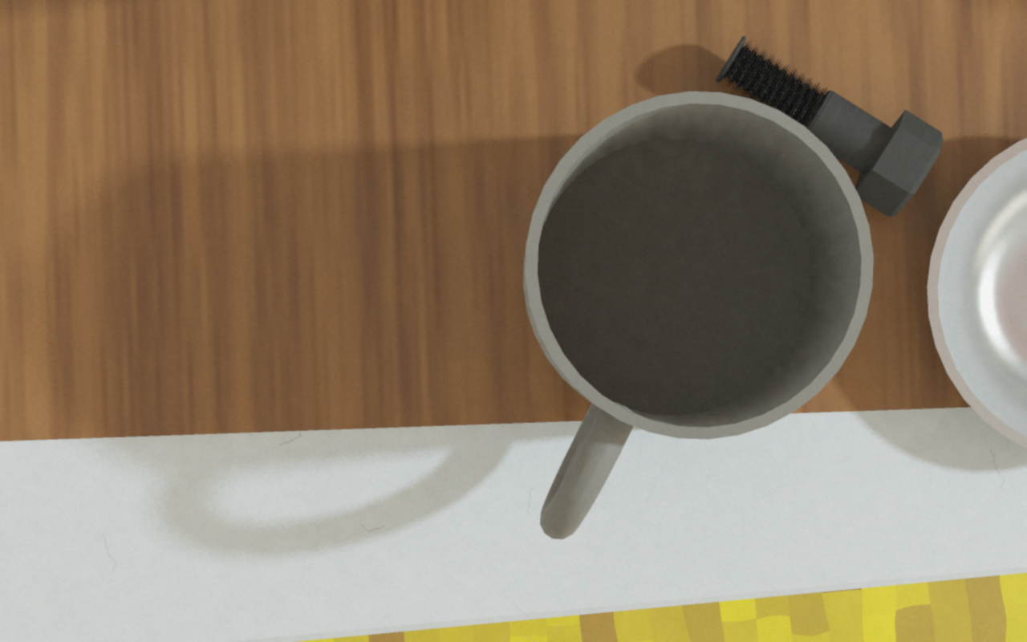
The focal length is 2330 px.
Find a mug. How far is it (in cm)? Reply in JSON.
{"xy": [691, 278], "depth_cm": 67.7}
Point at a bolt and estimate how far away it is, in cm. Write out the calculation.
Location: (843, 128)
Edges: (729, 58), (923, 179)
Apparent size = √((923 - 729)² + (179 - 58)²) = 229 px
Physical size ≈ 6.5 cm
Depth = focal length × physical size / apparent size = 2330 × 6.5 / 229 = 66.1 cm
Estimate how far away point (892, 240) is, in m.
0.681
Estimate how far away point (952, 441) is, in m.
0.681
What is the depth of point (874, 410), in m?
0.680
